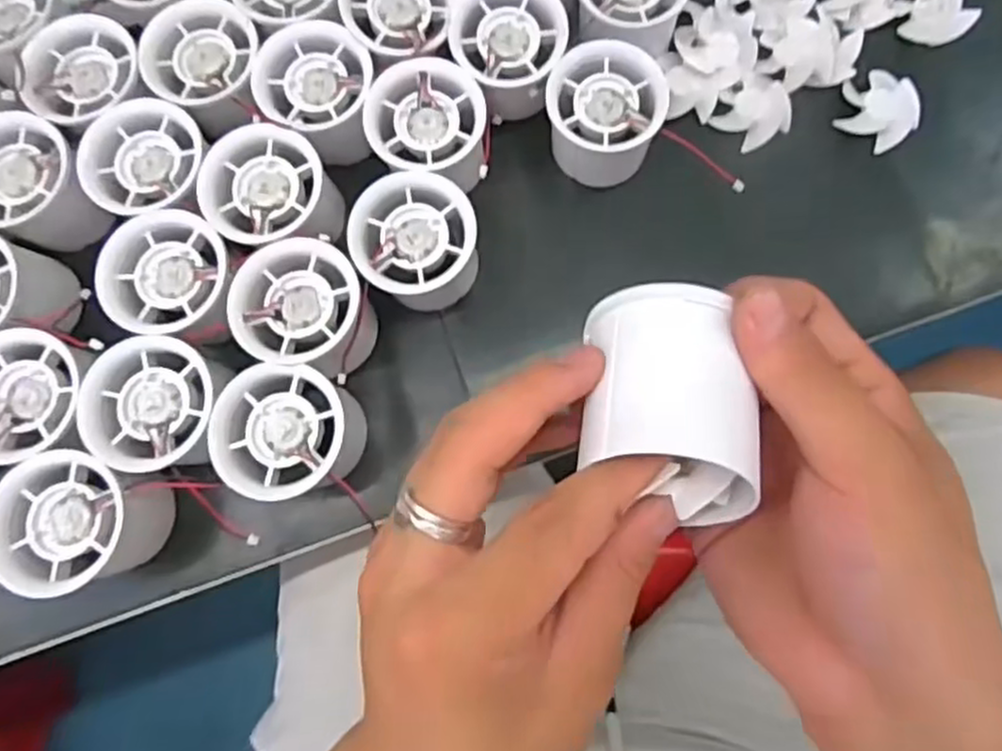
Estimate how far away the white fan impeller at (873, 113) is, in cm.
39.4
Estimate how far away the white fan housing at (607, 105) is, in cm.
37.0
